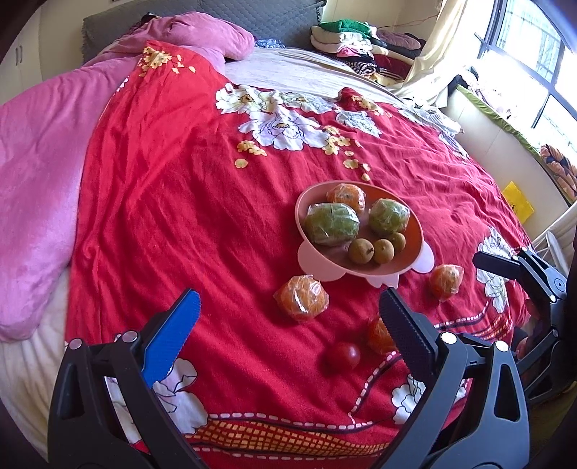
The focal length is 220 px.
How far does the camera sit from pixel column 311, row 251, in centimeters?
Looking through the camera, pixel column 311, row 251 is about 20 cm away.

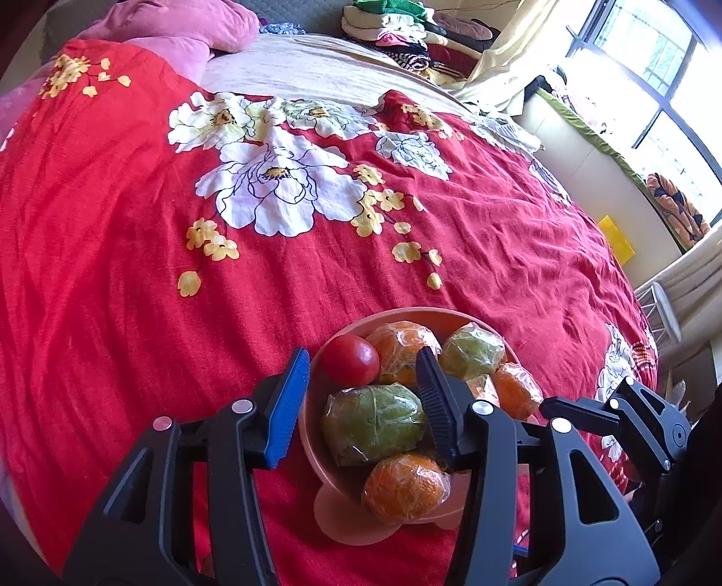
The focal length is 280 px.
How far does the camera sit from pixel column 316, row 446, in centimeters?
Looking through the camera, pixel column 316, row 446 is about 12 cm away.

